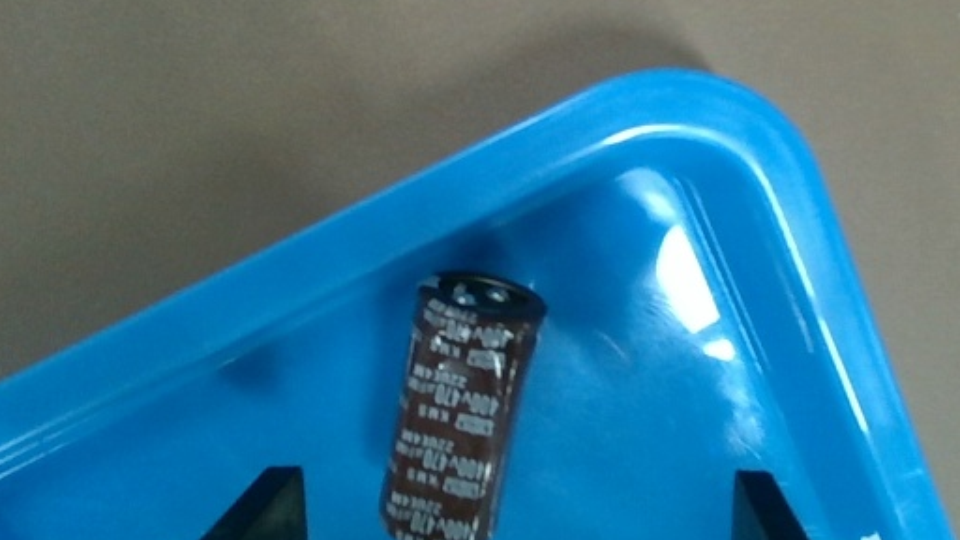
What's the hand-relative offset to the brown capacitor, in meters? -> 0.014 m to the left, 0.022 m up and 0.002 m back, gripper frame.
